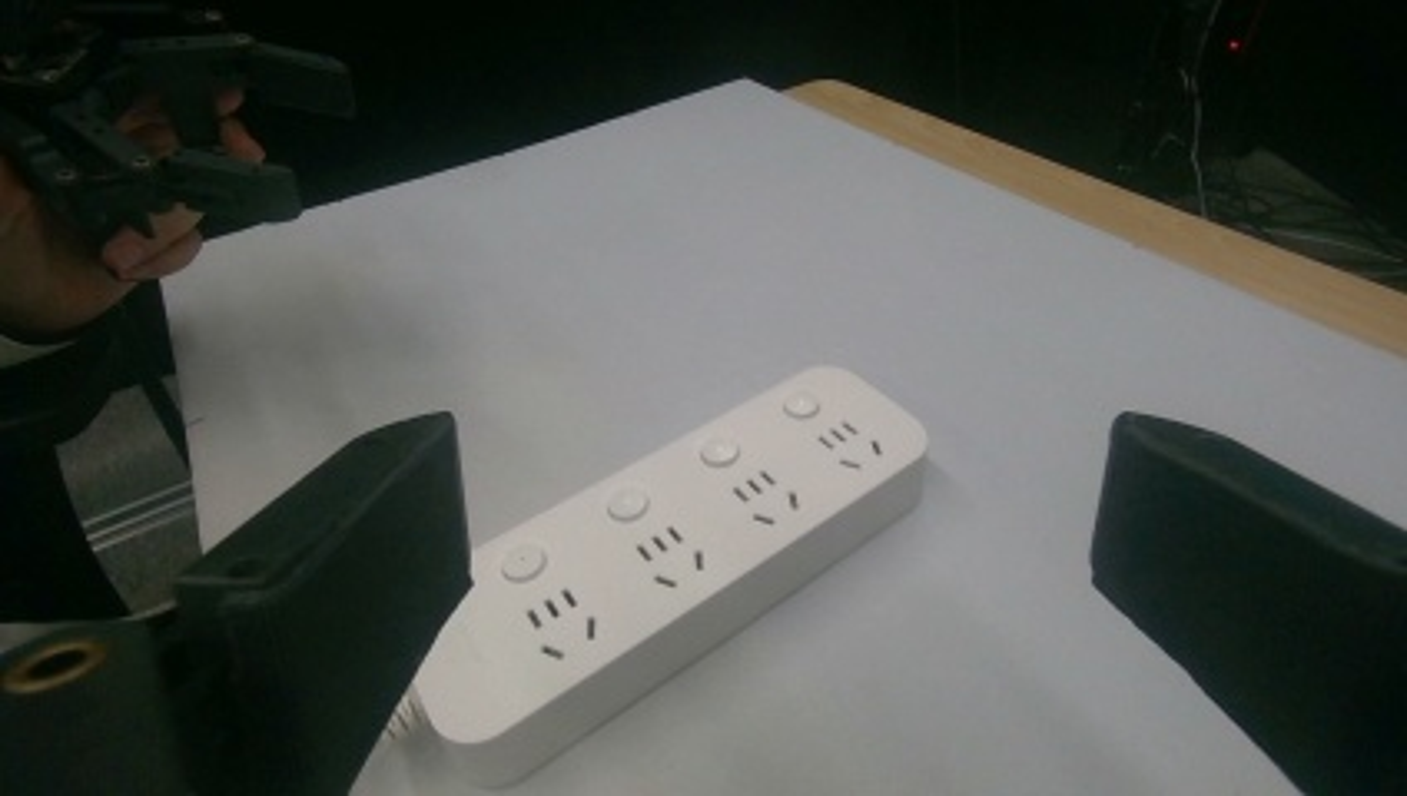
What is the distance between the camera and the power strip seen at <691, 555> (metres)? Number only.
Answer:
0.251
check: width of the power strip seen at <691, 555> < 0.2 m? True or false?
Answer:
True
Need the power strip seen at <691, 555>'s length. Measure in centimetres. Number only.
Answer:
20.5
